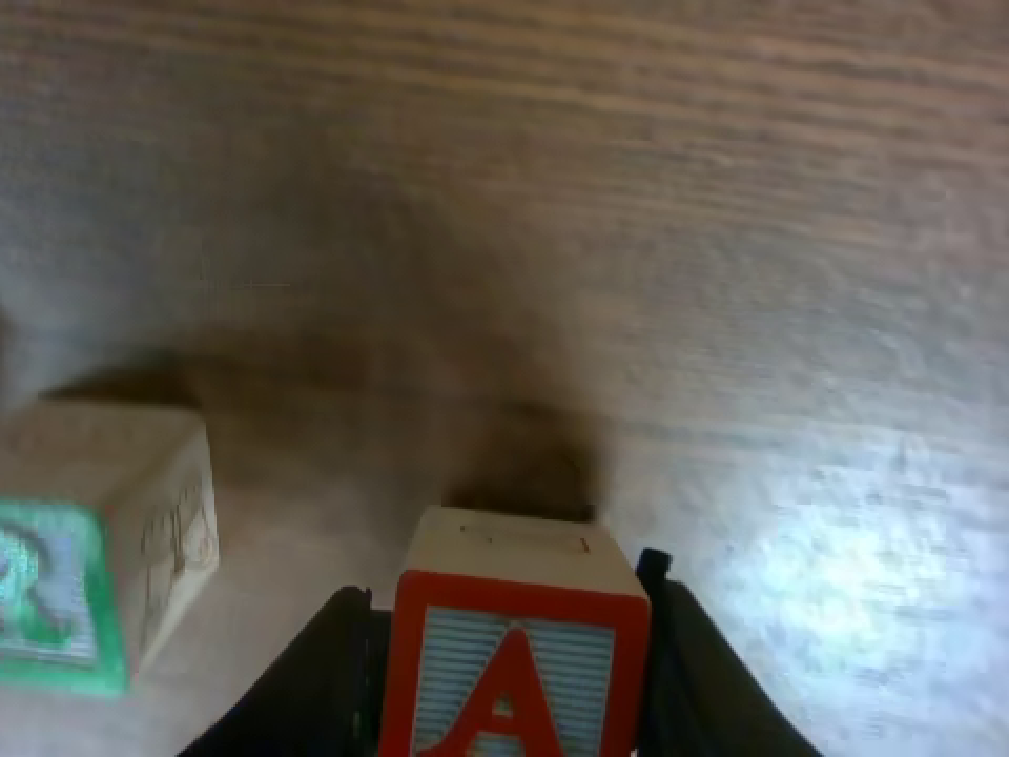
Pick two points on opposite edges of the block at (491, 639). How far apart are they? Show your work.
Physical size: about 2.9 cm
Opposite edges: (391, 629), (646, 656)
Size in the image = sqrt((646 - 391)^2 + (656 - 629)^2) = 256 px
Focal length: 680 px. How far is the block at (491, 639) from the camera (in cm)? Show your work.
Distance = focal length * physical size / size in the image = 680 * 2.9 / 256 = 7.7 cm
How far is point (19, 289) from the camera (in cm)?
10.6
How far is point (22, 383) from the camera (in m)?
0.111
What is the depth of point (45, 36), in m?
0.092
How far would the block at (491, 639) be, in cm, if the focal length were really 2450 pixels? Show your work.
Distance = focal length * physical size / size in the image = 2450 * 2.9 / 256 = 27.8 cm
